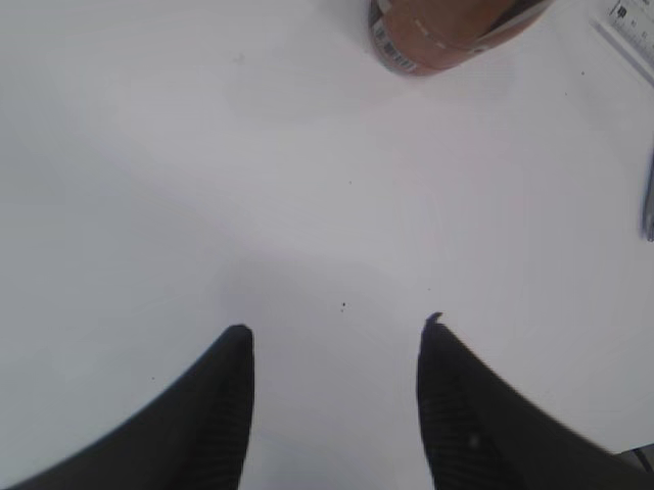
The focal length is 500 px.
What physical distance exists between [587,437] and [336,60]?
27.7 cm

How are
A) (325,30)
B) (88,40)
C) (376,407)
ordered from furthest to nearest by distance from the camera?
(376,407) → (325,30) → (88,40)

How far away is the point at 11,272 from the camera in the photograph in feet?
0.77

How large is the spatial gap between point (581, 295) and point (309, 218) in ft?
0.58

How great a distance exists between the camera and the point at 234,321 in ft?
0.86

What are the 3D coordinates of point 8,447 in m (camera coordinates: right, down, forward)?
(-0.152, 0.105, 0.241)

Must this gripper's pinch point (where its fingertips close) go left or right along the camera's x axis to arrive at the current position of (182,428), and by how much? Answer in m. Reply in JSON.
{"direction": "left", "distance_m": 0.024}

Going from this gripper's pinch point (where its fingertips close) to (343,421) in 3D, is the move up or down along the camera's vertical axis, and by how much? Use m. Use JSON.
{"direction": "down", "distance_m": 0.075}

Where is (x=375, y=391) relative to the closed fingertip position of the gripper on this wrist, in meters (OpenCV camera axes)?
(0.025, 0.060, 0.162)

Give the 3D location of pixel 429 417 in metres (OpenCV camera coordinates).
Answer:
(0.022, 0.040, 0.108)

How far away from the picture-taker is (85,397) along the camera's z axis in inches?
9.72

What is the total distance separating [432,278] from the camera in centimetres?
28.5

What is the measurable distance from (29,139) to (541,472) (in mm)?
244

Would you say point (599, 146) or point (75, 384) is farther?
point (599, 146)

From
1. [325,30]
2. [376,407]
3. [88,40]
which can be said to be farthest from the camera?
[376,407]

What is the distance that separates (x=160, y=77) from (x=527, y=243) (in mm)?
221

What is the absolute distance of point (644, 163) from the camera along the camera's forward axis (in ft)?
1.02

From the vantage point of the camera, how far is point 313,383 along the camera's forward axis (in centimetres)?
27.4

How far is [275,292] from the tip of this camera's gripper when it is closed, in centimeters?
14.7

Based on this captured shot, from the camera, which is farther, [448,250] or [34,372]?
[448,250]

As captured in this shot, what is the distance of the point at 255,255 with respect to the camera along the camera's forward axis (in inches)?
10.26

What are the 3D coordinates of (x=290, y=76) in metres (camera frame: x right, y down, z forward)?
(-0.019, -0.078, 0.257)

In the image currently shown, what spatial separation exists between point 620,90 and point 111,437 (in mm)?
329

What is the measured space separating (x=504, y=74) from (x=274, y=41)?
0.13 meters

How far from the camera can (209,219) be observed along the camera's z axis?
25.4 cm

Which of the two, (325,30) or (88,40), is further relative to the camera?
(325,30)

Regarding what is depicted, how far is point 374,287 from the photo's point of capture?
0.910ft
